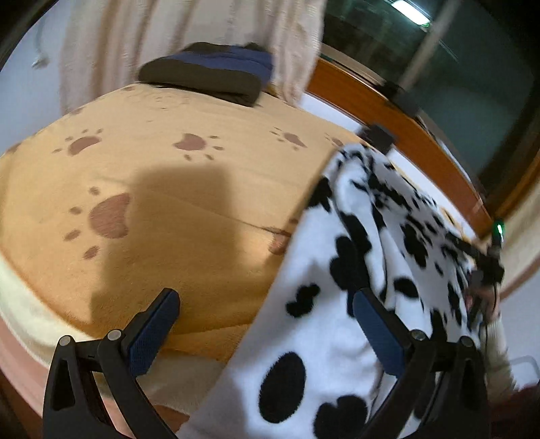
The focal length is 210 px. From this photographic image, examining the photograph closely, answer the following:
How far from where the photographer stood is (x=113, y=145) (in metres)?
0.17

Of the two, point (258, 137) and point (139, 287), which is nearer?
point (139, 287)

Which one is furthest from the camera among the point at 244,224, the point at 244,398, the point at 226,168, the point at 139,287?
the point at 226,168

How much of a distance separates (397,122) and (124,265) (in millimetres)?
671

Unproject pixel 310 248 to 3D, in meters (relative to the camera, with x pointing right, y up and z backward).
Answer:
(0.035, -0.015, -0.158)

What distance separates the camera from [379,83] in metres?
0.45

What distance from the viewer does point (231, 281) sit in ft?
0.45

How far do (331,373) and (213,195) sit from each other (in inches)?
6.68

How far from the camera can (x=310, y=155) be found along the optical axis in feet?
1.01

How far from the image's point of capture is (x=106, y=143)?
168 mm

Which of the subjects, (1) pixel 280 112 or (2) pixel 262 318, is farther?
(1) pixel 280 112

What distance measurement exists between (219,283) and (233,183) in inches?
4.08

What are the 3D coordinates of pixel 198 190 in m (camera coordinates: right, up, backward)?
(-0.060, 0.035, -0.176)

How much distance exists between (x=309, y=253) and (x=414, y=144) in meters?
0.60

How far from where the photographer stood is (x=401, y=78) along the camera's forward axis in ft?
1.36

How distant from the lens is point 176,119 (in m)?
0.24

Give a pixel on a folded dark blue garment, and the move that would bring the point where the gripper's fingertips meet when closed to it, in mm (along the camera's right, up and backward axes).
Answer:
[209, 72], offset (-106, 329, -167)

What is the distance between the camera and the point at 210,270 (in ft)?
0.45
